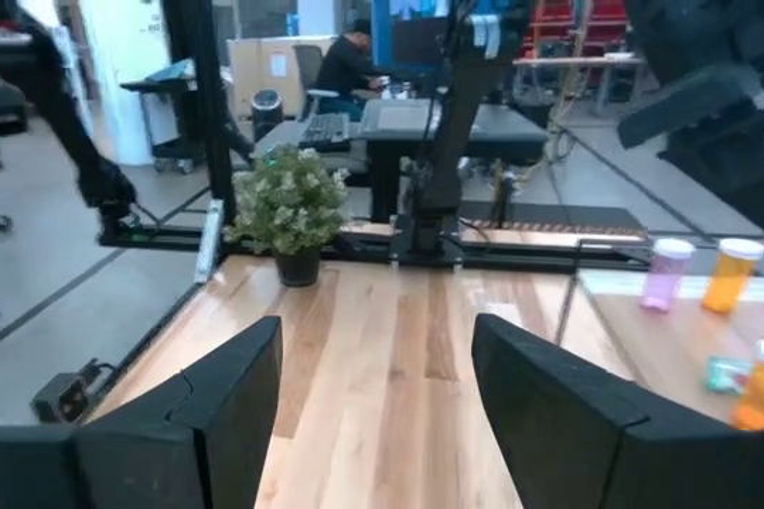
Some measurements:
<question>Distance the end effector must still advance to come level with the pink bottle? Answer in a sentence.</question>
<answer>Counting only the direction the gripper points, the pink bottle is ahead of the jaw tips by 264 mm.</answer>
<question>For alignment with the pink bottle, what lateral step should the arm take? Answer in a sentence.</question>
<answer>The sideways correction needed to align the end effector with the pink bottle is 272 mm to the right.</answer>
